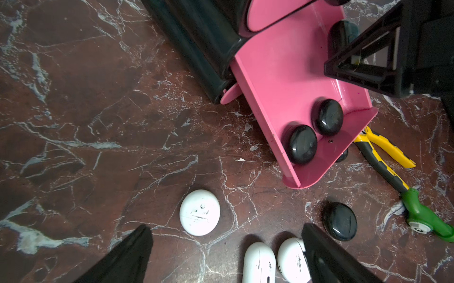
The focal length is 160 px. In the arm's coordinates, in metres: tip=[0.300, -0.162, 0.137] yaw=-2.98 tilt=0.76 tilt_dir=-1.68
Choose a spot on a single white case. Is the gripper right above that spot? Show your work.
Single white case: pixel (199, 212)
Spot straight below the gripper: (206, 208)
Offset right in the picture ~ -0.008 m
Offset up in the picture ~ -0.005 m
Picture right, in the arm's axes = (cos(yaw), sin(yaw)) = (cos(-2.98), sin(-2.98)) = (-0.987, -0.161)
Picture up, in the arm's axes = (-sin(yaw), cos(yaw)) = (0.161, -0.987)
Move = offset right * picture right + offset up * picture up = -0.008 * (-0.987, -0.161) + (-0.005) * (0.161, -0.987) = (0.007, 0.006) m
New position = tip + move = (0.300, -0.162) + (0.007, 0.006) = (0.307, -0.156) m
Distance to move = sqrt(0.007**2 + 0.006**2) = 0.009 m
Lined up (within 0.02 m)? 0.009 < 0.02, so yes
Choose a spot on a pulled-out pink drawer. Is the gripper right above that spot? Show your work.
Pulled-out pink drawer: pixel (283, 73)
Spot straight below the gripper: (206, 208)
Offset right in the picture ~ 0.089 m
Offset up in the picture ~ 0.157 m
Picture right, in the arm's axes = (cos(yaw), sin(yaw)) = (cos(-2.98), sin(-2.98)) = (-0.987, -0.161)
Picture up, in the arm's axes = (-sin(yaw), cos(yaw)) = (0.161, -0.987)
Move = offset right * picture right + offset up * picture up = 0.089 * (-0.987, -0.161) + 0.157 * (0.161, -0.987) = (-0.063, -0.169) m
New position = tip + move = (0.300, -0.162) + (-0.063, -0.169) = (0.237, -0.331) m
Distance to move = sqrt((-0.063)**2 + (-0.169)**2) = 0.180 m
Lined up (within 0.02 m)? 0.180 >= 0.02, so no
